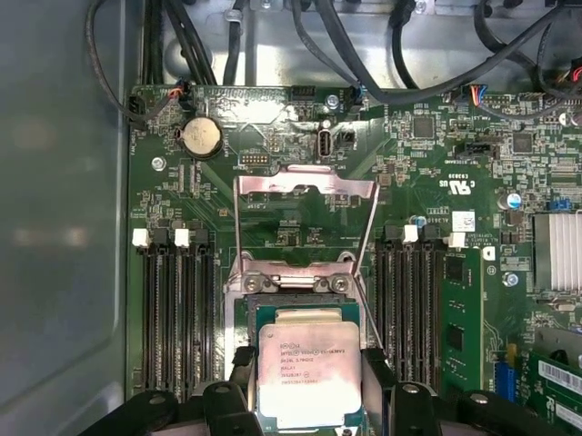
**depth from camera for the cpu cover at pixel (305, 177)**
14.9 cm

**In this picture, how far from the camera is pixel (240, 26)?**
21.5 cm

**Need depth of pixel (518, 315) from the camera.**
20.0 cm

**the depth at pixel (374, 340)?**
19.5 cm

**When you look at this photo, can you tell me which of the two, pixel (275, 354) or pixel (45, 141), is positioned farther away from the camera that took it?**
Pixel (275, 354)

